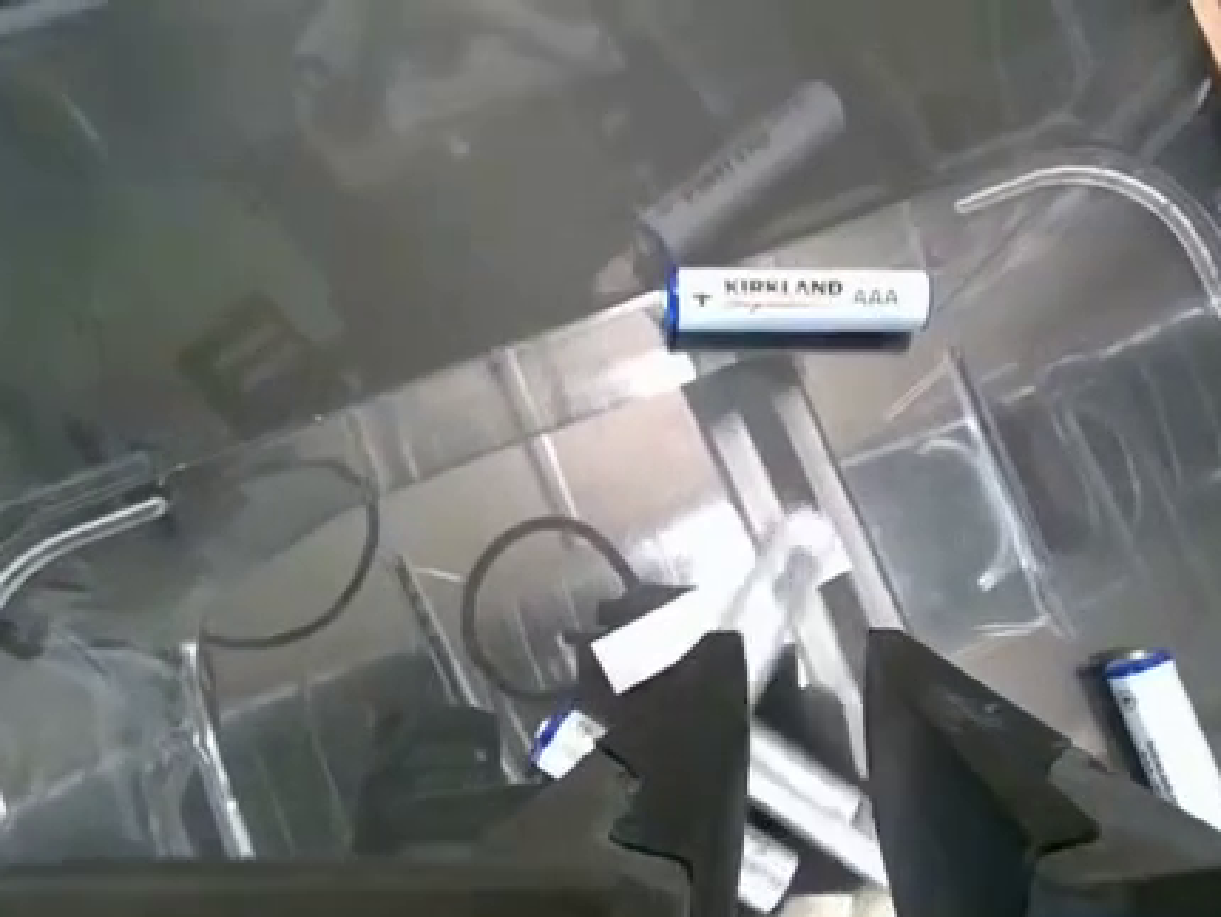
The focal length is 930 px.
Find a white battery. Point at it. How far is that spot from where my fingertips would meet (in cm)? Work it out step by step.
Where the fingertips would meet: at (795, 675), depth ≈ 10.9 cm
White battery: at (1142, 679), depth ≈ 14.5 cm
Ahead = object depth − fingertip depth = 14.5 − 10.9 = 3.6 cm
Right of the fingertips ≈ 5.8 cm
Down from the fingertips ≈ 0.7 cm
Straight-line distance = √(ahead² + right² + down²) = √(3.6² + 5.8² + 0.7²) = 6.9 cm
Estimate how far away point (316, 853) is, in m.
0.145
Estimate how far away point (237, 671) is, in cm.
14.9
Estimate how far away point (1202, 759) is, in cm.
14.3
